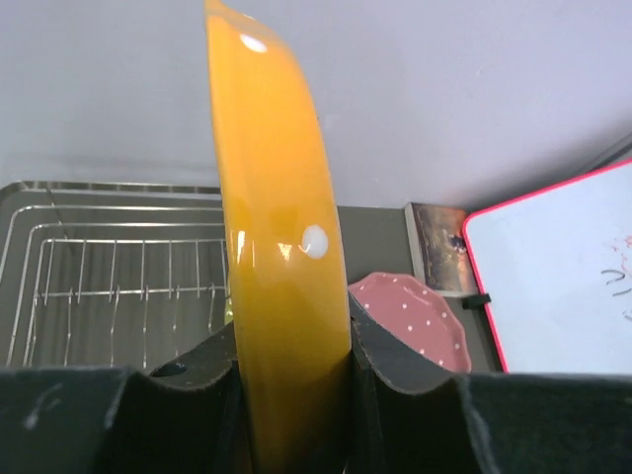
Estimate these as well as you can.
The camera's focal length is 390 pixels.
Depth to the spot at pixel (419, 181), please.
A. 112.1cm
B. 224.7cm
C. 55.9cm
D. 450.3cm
C.
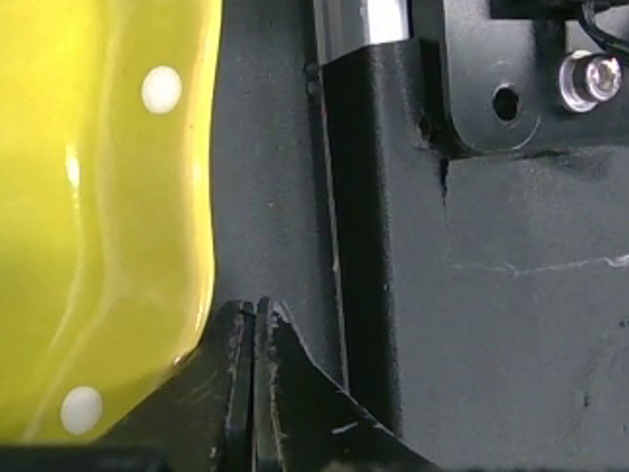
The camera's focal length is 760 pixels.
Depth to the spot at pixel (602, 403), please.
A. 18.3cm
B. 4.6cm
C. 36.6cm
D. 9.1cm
A.
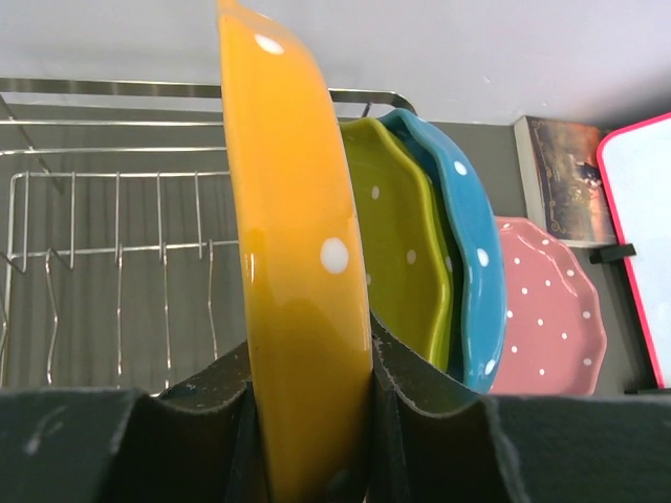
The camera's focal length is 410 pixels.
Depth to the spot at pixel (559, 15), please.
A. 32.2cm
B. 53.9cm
A.
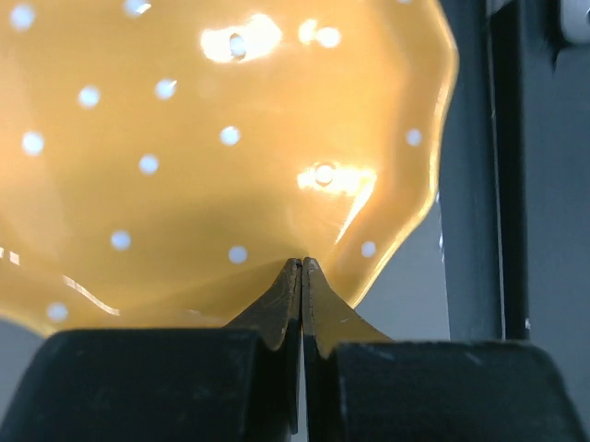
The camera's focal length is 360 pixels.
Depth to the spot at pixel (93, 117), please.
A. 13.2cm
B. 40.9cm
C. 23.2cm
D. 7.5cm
A.
